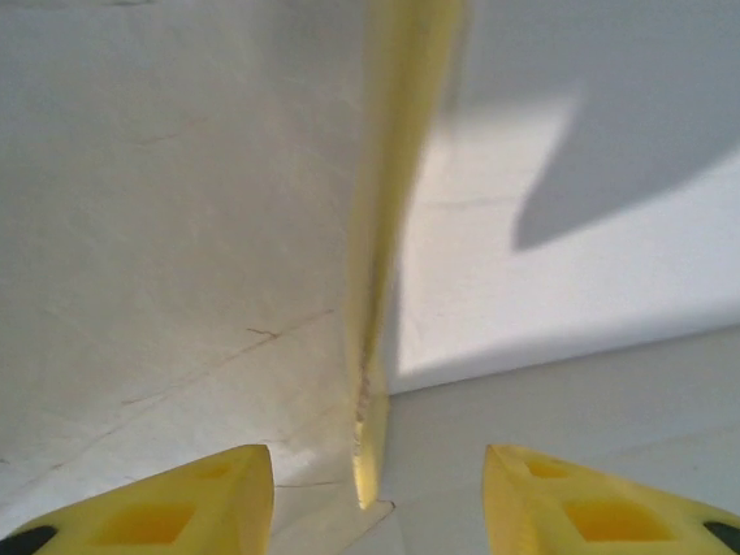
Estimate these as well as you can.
### Looking from the camera, how much further away is the surface at (686, 452) than the surface at (34, 13)? Round it. Don't use digits.
Seven centimetres.

### What's the distance to the surface at (177, 134) from the camera position? Round it. Don't use digits.
Eleven centimetres.

### hey which is further back, the surface at (161, 9) or the surface at (392, 464)
The surface at (392, 464).

### In three-dimensional space, how far apart are the surface at (453, 551) and the surface at (177, 134)? Round it. Don't use digits.
Fourteen centimetres.

### The surface at (392, 464) is how far from the surface at (87, 86)? Round it. Don't use digits.
Thirteen centimetres.

